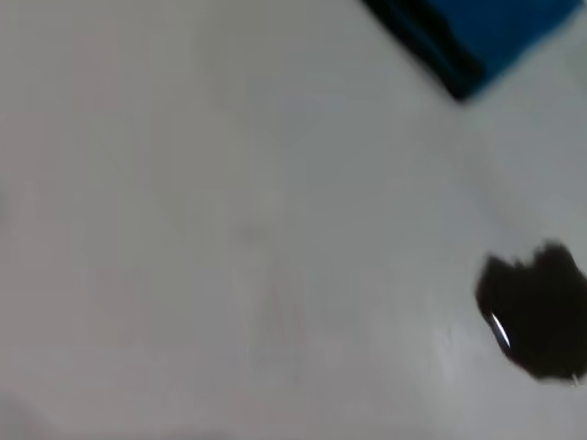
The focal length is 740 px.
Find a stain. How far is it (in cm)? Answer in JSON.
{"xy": [540, 312], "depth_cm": 38.3}
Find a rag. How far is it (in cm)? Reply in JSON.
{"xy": [477, 5], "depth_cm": 42.8}
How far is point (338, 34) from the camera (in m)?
0.385
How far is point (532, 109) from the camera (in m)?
0.422
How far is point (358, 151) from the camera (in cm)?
36.8
